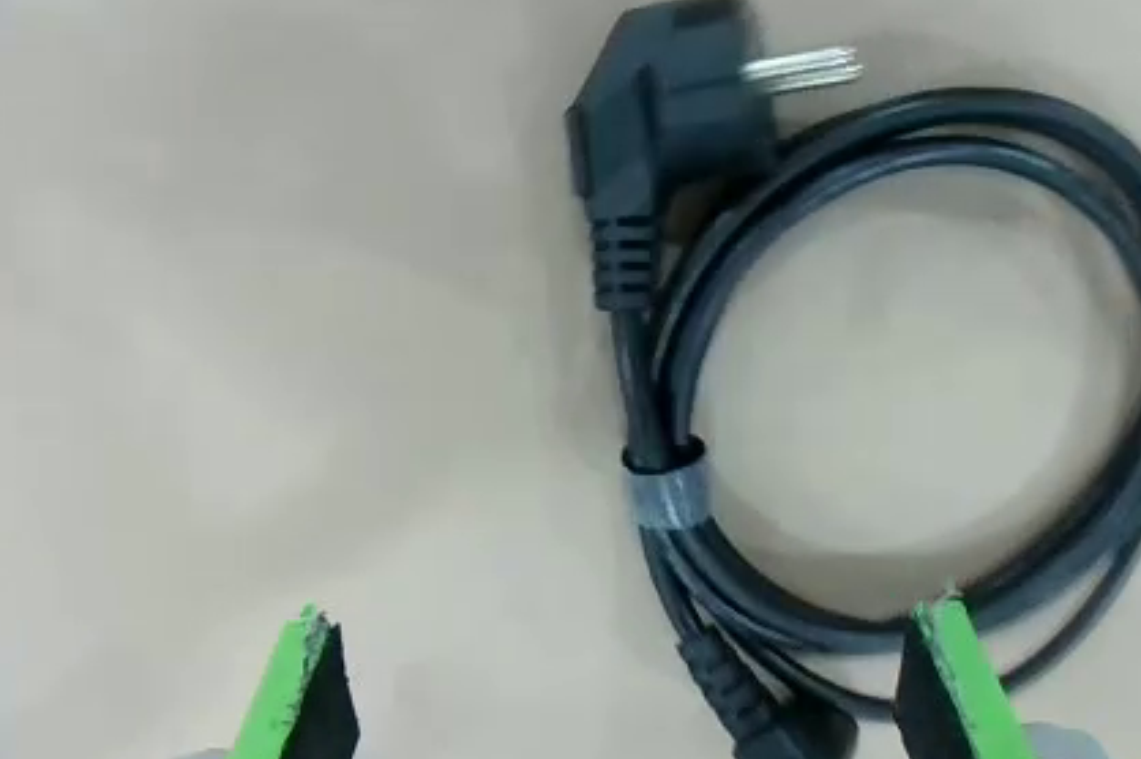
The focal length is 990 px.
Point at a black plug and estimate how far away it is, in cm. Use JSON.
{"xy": [672, 110], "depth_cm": 18.1}
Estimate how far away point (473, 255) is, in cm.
20.6
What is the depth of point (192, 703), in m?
0.227
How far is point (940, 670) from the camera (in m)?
0.123
